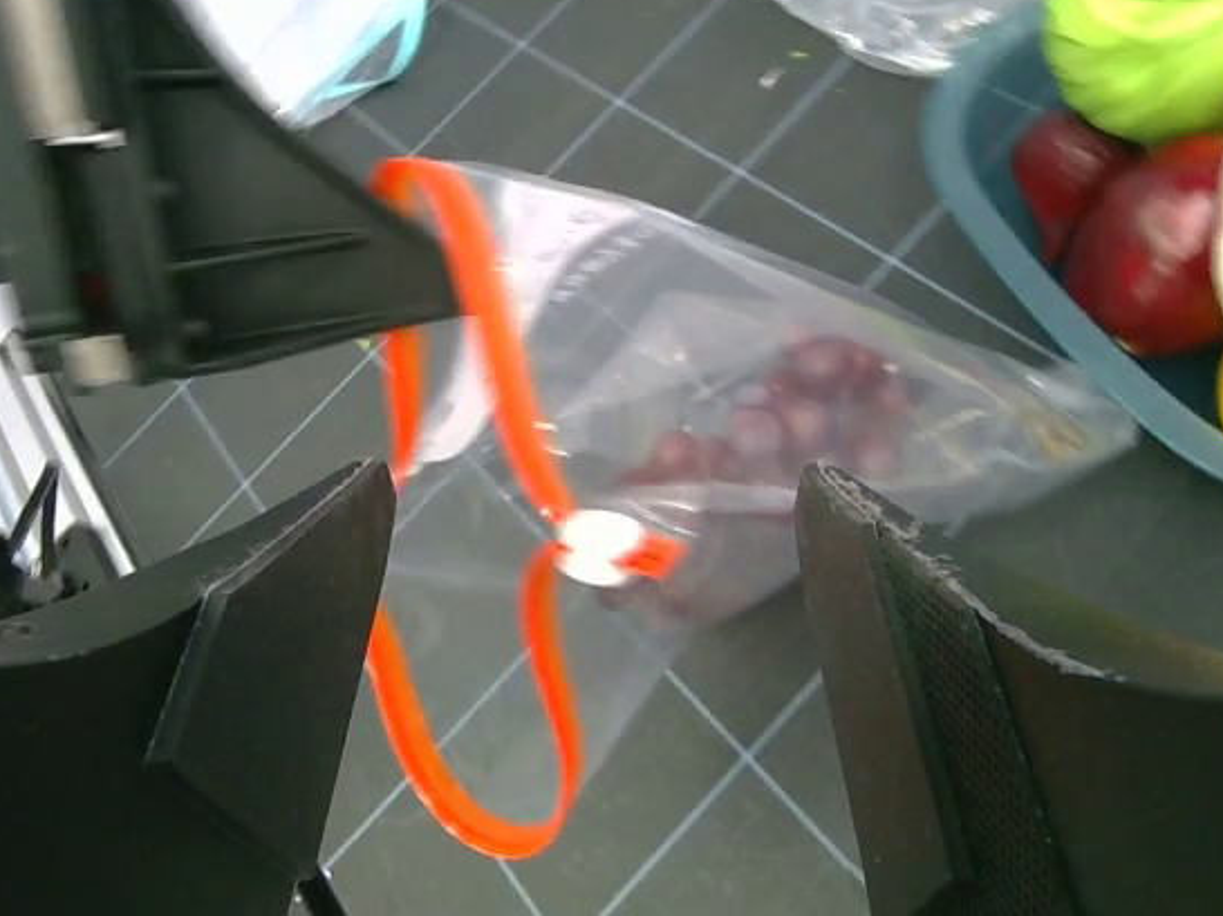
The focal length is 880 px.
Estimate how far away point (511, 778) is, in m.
0.390
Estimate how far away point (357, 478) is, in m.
0.131
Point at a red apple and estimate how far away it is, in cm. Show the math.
Location: (1136, 272)
Edges: (1145, 160), (1147, 355)
Size in pixels = sqrt((1147 - 1145)^2 + (355 - 160)^2) = 195 px
Physical size ≈ 7.4 cm
Depth = focal length * physical size / size in pixels = 880 * 7.4 / 195 = 33.4 cm
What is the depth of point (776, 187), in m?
0.471
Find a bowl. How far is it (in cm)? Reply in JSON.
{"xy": [997, 86], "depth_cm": 37.5}
